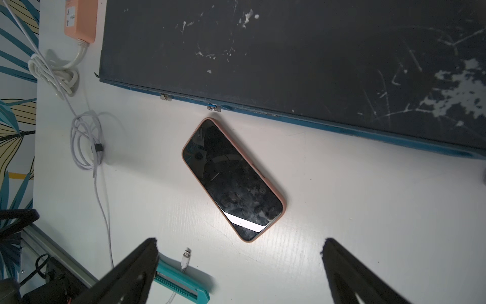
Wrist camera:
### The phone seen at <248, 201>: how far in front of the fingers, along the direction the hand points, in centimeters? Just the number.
9.9

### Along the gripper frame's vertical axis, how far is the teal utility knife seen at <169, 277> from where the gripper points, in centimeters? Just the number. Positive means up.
-19.2

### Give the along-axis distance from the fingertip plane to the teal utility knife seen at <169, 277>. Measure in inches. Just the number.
3.5

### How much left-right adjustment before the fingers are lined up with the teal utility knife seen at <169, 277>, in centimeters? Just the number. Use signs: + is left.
+10.8

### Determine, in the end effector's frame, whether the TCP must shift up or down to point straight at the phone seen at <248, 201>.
down

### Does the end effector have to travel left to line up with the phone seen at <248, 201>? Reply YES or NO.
NO.

